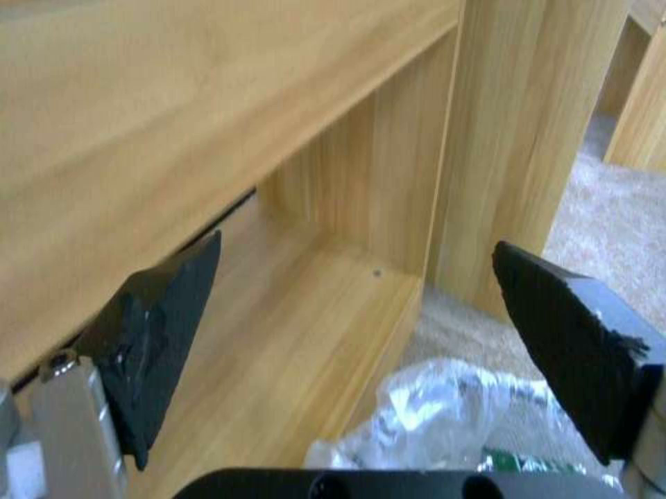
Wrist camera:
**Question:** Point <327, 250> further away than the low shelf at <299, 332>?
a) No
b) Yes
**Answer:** b)

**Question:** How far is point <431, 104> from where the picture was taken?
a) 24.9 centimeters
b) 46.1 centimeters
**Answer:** b)

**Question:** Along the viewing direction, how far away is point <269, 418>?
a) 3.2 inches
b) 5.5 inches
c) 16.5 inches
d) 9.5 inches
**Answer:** c)

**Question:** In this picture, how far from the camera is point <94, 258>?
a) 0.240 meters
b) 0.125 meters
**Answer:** b)

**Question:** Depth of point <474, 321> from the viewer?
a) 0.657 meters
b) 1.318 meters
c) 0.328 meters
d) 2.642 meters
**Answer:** a)

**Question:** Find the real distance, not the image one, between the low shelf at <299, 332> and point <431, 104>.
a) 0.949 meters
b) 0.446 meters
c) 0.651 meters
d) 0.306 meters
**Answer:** d)

